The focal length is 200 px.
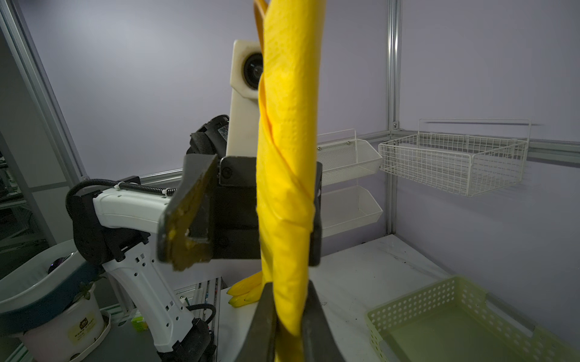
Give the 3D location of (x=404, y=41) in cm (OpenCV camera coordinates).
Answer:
(39.1, -41.5, 67.5)

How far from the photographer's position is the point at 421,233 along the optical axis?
2.454ft

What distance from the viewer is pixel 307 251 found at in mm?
69

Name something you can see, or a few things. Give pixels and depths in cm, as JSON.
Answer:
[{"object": "pale green basket", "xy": [455, 316], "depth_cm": 50.5}]

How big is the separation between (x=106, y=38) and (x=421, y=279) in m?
1.084

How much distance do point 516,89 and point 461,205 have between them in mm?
303

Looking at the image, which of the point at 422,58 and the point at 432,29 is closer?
the point at 432,29

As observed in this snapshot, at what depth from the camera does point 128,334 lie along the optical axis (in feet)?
1.930

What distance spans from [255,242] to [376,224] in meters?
0.846

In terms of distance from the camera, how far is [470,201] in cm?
56.7

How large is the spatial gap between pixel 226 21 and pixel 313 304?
2.297 ft

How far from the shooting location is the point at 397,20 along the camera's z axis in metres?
0.675

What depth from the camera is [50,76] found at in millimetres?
512

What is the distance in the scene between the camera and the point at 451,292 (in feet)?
1.716

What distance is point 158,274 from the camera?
15.55 inches

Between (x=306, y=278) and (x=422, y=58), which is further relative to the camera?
(x=422, y=58)

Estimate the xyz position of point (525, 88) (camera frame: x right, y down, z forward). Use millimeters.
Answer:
(492, -167, 417)
